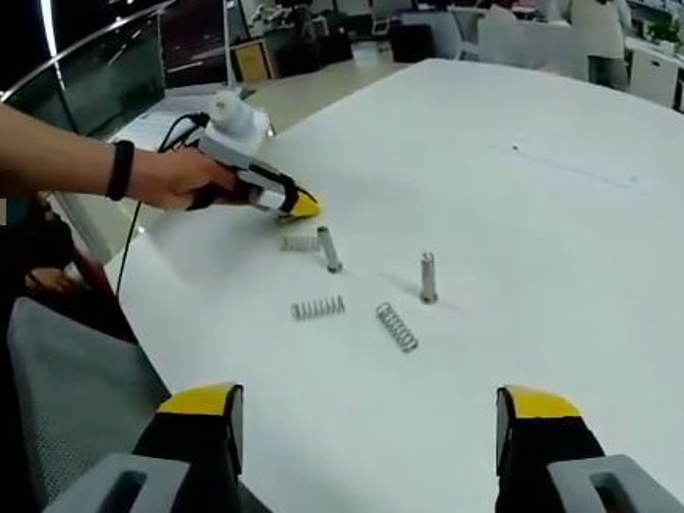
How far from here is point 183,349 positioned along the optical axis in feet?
1.088

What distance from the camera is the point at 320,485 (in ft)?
0.688

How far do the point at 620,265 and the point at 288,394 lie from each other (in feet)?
1.233

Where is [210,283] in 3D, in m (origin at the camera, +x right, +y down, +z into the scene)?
(-0.168, 0.035, 0.400)

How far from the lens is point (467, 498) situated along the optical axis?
0.583 feet

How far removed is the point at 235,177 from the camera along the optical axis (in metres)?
0.357

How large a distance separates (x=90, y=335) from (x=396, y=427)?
337 millimetres

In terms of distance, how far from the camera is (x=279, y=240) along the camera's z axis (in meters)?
0.430

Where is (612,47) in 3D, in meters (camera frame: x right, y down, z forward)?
(1.616, -1.264, 1.182)

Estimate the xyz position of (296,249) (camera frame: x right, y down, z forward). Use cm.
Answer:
(-5.6, -0.9, 40.9)

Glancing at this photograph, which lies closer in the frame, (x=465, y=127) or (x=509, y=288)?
(x=509, y=288)

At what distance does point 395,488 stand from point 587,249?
12.58 inches

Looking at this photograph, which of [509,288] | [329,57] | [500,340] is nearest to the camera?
[500,340]

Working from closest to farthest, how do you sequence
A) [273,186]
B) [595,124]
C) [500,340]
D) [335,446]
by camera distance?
[335,446]
[500,340]
[273,186]
[595,124]

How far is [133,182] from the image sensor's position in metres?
0.308

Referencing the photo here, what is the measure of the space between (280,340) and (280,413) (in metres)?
0.078

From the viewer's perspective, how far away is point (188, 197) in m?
0.351

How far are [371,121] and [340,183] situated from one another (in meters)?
0.246

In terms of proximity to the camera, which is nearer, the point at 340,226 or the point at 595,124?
the point at 340,226

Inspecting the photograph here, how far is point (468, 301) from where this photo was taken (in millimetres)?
301

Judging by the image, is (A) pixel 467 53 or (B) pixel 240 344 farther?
(A) pixel 467 53

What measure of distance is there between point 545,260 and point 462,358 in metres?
0.151

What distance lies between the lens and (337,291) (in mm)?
347
